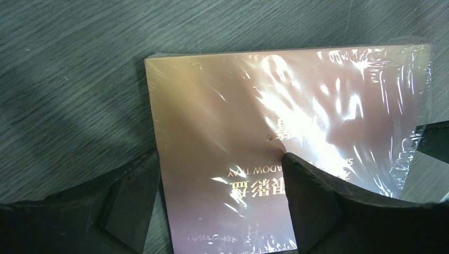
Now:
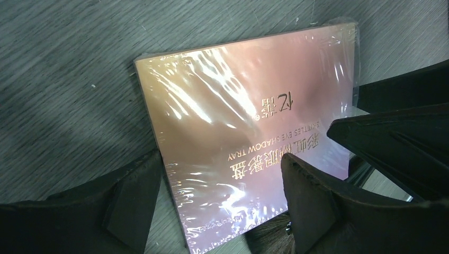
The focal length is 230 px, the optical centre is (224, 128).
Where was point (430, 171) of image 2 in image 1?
out of view
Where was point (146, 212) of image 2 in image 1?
on the gripper
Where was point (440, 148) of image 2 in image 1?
out of view
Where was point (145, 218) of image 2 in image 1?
on the gripper
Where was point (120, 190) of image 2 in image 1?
on the gripper
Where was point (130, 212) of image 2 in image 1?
on the gripper
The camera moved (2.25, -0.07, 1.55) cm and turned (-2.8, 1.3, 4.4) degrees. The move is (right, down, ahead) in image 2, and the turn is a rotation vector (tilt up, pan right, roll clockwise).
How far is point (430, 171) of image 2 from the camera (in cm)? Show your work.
Match in image 1: out of view, so can't triangulate
Estimated depth ≈ 12.7 cm
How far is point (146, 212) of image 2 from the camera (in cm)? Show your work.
Match in image 1: it moves with the camera, so can't triangulate
Estimated depth ≈ 11.8 cm
